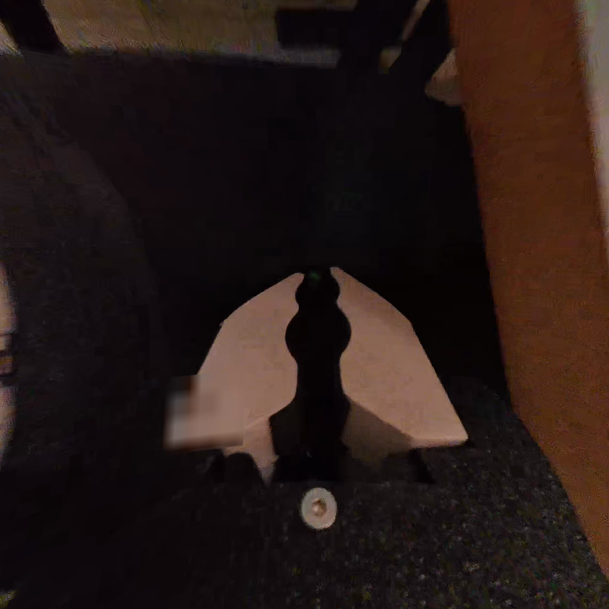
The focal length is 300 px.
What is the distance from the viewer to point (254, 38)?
73.9cm

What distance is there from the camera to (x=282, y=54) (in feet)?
2.432

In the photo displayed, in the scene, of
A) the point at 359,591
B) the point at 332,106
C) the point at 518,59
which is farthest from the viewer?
the point at 332,106

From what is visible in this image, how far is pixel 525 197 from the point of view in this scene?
69 mm

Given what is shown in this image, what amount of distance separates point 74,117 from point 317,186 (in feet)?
0.400

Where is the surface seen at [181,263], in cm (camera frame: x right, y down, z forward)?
(-6.3, -2.2, 16.0)

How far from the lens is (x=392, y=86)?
6.99 inches

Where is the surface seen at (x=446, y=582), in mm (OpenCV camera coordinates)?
(20, 38, 41)

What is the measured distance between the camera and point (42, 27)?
238mm

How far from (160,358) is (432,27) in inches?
25.01

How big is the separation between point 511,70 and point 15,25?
1.092 feet

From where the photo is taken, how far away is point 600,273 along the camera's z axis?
0.057m

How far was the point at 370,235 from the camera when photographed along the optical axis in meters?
0.172

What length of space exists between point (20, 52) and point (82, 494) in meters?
0.227

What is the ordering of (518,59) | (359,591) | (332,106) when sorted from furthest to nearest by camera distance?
(332,106) > (518,59) > (359,591)

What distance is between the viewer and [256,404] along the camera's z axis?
7.2 centimetres

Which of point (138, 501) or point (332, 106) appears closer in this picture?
point (138, 501)

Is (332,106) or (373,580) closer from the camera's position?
(373,580)

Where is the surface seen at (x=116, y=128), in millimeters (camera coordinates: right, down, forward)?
(-93, -88, 154)

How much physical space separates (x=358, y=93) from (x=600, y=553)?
0.215 meters

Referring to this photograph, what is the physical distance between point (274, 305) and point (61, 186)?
4.19 inches

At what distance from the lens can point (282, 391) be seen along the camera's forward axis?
0.244 ft
